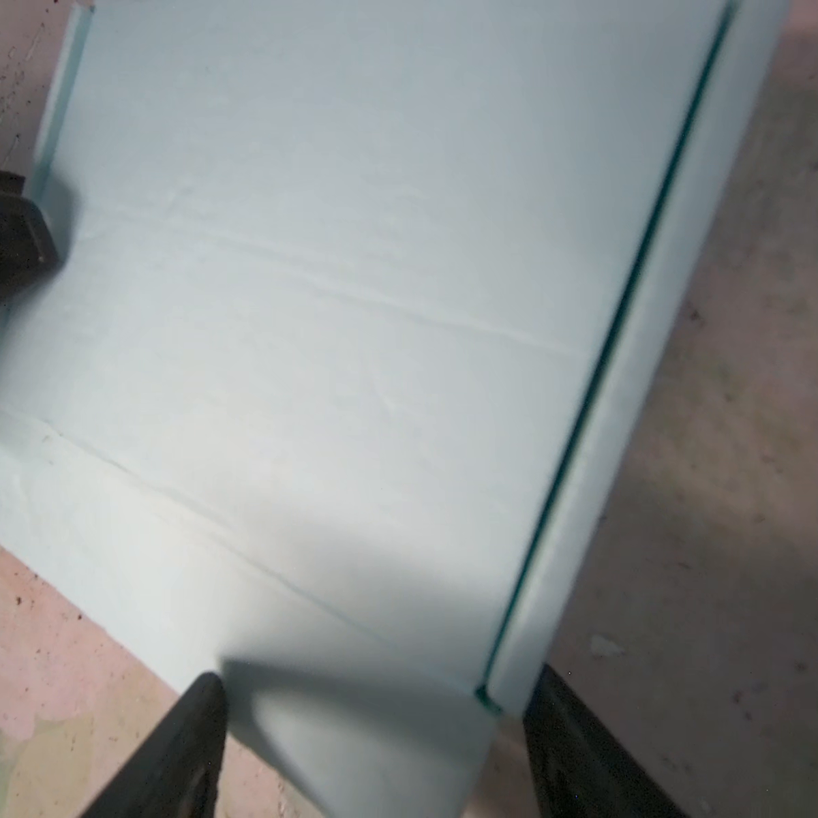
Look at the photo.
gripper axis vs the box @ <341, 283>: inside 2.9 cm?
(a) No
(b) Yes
a
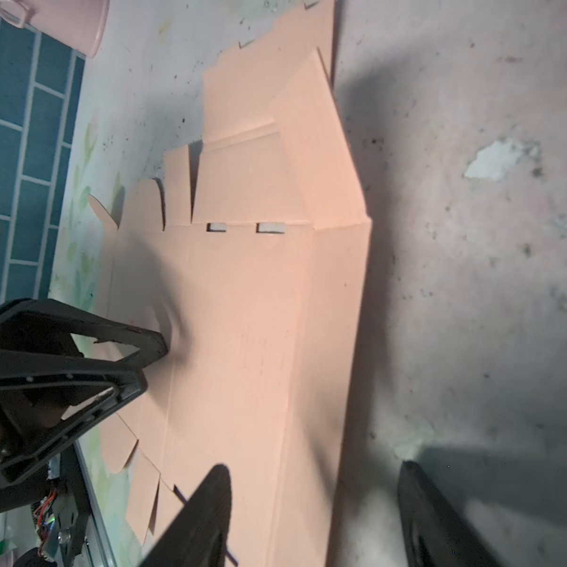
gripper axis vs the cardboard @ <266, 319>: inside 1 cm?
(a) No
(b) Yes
a
